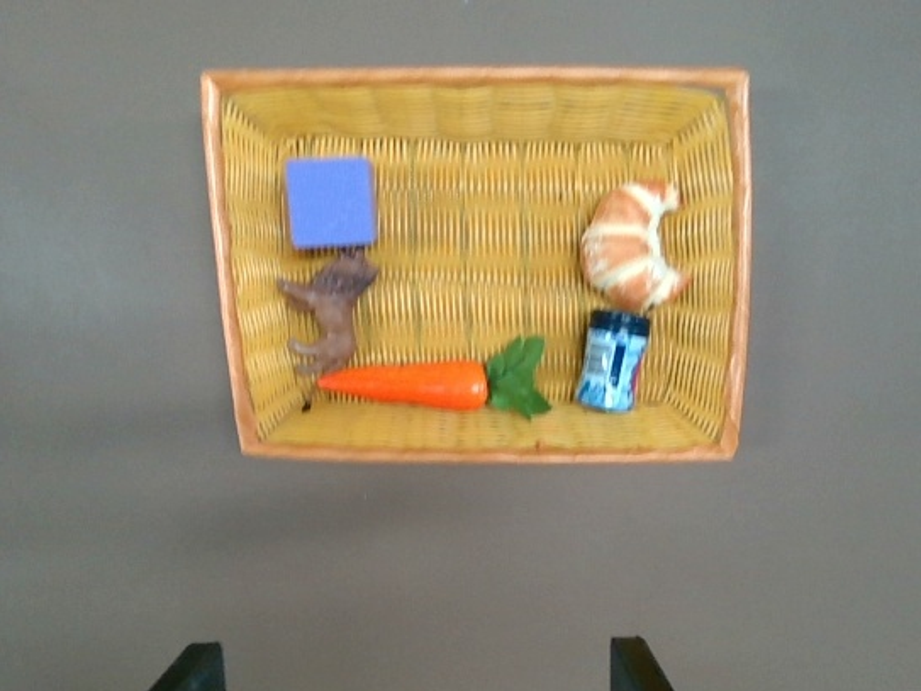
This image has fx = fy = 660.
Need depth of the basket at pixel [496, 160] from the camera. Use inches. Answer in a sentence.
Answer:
The depth is 20.9 inches.
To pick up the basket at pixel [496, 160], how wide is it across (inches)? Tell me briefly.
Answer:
15.6 inches, roughly.
